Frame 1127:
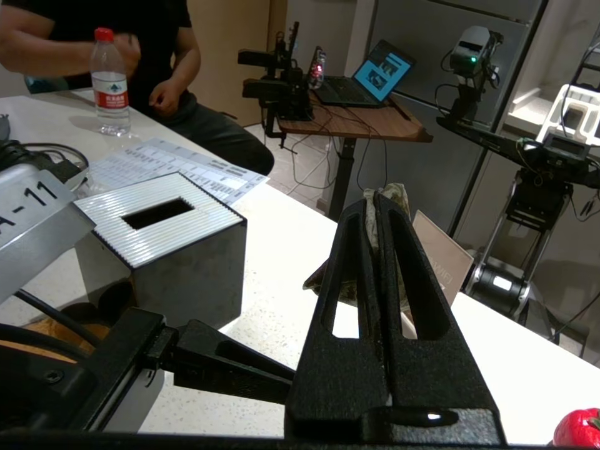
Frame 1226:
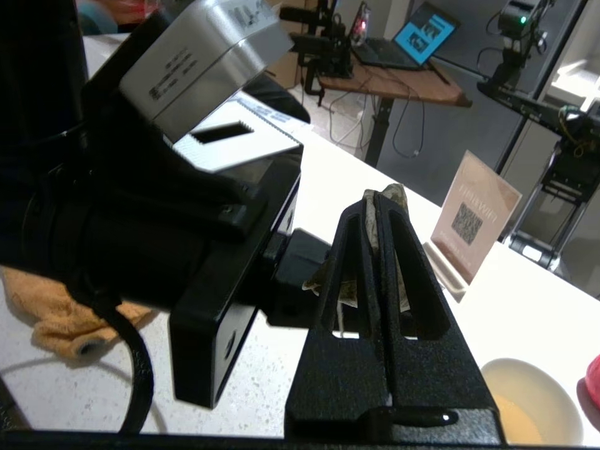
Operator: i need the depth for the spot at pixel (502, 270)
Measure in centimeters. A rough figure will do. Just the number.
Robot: 58
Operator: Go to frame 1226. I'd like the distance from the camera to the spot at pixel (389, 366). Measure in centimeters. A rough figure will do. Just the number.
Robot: 8
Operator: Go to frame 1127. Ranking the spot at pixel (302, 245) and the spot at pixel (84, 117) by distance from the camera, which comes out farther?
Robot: spot at pixel (84, 117)
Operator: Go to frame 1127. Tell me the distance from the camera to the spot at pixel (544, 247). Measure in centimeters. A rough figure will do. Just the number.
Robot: 117
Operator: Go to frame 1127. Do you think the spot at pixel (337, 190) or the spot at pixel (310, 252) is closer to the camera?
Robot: spot at pixel (310, 252)
